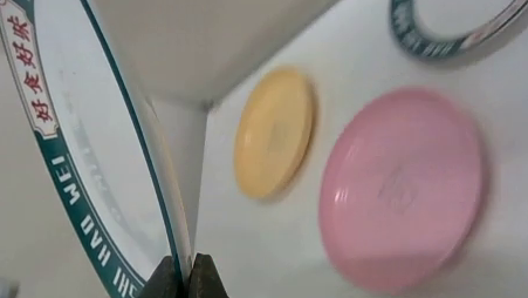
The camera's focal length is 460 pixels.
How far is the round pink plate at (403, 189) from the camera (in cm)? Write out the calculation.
Actual size ~ 19.9 cm
Edges: (352, 281), (449, 101)
Size in the image = sqrt((449 - 352)**2 + (281 - 101)**2) = 204 px
Distance = focal length * actual size / size in the image = 460 * 19.9 / 204 = 44.9 cm
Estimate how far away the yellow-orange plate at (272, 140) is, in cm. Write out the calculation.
Actual size ~ 19.6 cm
Edges: (258, 197), (290, 68)
Size in the image = sqrt((290 - 258)**2 + (197 - 68)**2) = 133 px
Distance = focal length * actual size / size in the image = 460 * 19.6 / 133 = 67.8 cm
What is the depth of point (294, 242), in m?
0.608
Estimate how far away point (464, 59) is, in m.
0.415
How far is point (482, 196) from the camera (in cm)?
37.1
